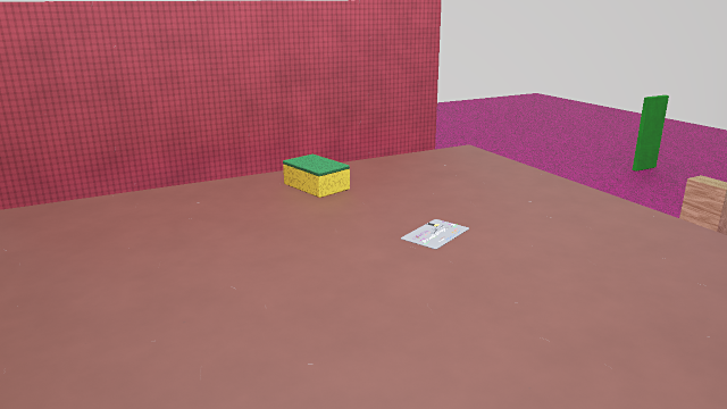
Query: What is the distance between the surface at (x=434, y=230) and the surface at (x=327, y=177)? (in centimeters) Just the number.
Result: 20.7
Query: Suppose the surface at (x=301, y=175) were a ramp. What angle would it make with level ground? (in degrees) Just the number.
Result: 89
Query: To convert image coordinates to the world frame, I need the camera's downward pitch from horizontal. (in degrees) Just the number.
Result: 20
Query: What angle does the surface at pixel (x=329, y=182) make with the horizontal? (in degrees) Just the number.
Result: 90
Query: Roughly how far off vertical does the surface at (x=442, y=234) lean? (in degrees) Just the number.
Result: 90
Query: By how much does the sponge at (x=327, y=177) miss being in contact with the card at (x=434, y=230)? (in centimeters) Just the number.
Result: 17.9
